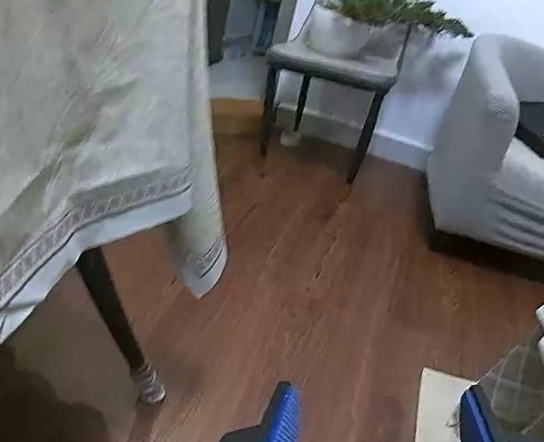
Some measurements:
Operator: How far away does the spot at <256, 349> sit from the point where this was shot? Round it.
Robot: Roughly 88 centimeters.
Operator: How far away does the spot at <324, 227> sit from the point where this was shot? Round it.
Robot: Roughly 130 centimeters.
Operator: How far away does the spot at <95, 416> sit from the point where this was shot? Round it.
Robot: Roughly 70 centimeters.
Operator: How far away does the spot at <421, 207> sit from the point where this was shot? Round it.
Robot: Roughly 150 centimeters.
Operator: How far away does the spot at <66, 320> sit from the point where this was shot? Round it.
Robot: Roughly 88 centimeters.
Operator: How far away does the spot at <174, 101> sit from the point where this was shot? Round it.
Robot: Roughly 41 centimeters.
